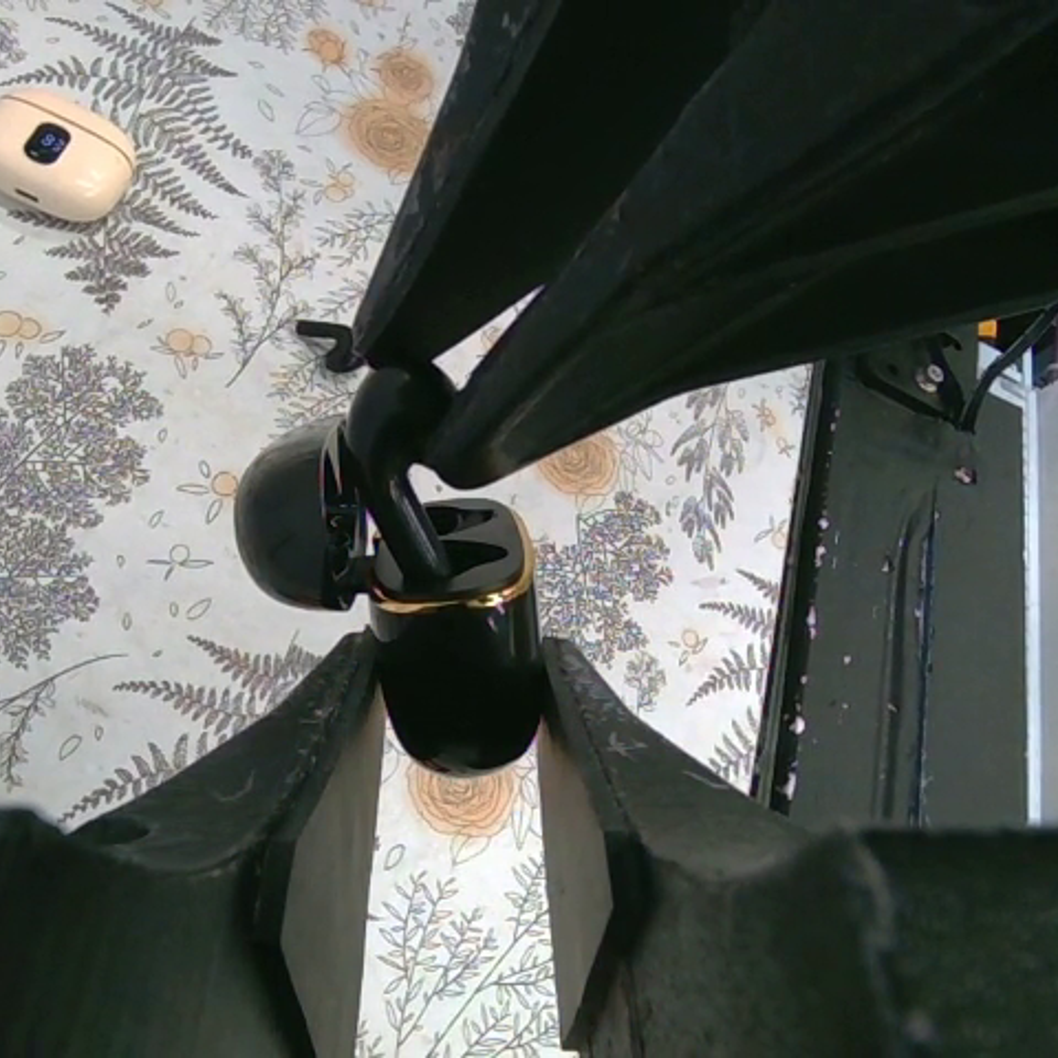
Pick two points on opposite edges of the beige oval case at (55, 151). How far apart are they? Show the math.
True span ≈ 4.3 cm
Edges: (29, 204), (78, 105)
Span in pixels = sqrt((78 - 29)^2 + (204 - 105)^2) = 110 px
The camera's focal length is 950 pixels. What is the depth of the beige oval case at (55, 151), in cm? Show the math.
Distance from the camera = focal length * true span / span in pixels = 950 * 4.3 / 110 = 37.1 cm
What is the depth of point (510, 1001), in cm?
30.9
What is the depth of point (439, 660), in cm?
12.1
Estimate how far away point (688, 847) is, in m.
0.070
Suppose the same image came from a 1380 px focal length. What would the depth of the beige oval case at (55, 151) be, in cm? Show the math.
Distance from the camera = focal length * true span / span in pixels = 1380 * 4.3 / 110 = 53.9 cm
